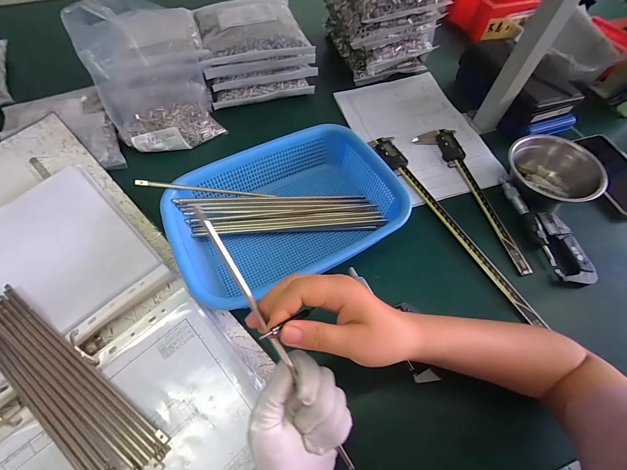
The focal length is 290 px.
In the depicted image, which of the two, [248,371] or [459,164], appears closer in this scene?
[248,371]

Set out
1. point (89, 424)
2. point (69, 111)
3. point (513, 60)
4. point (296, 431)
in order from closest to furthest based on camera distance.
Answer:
point (296, 431) < point (89, 424) < point (513, 60) < point (69, 111)

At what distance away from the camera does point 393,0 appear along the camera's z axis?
1.619 ft

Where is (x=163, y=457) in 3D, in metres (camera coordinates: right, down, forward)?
(-0.141, 0.209, 0.276)

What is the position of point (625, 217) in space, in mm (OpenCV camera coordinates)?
(453, -26, 427)

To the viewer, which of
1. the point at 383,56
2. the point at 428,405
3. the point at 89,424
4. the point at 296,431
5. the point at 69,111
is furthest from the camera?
the point at 383,56

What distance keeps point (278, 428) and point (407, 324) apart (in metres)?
0.126

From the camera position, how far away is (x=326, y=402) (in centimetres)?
23.5

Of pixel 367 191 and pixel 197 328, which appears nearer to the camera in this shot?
pixel 197 328

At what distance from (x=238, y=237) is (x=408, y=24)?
47.9cm

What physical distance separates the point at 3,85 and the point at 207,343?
2.183 feet

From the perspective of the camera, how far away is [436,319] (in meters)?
0.259

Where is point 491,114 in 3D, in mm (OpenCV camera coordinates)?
(293, -199, 485)

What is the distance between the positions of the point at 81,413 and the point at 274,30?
58.4cm

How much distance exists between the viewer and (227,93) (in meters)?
0.543

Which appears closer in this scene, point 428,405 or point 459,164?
point 428,405

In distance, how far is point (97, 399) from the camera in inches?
11.76

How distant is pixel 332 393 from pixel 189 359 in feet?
0.549

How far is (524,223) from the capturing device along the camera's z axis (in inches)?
16.40

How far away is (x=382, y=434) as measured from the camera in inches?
15.28

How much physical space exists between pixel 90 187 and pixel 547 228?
0.646 meters

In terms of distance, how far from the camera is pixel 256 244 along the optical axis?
421 mm

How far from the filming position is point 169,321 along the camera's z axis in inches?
13.32
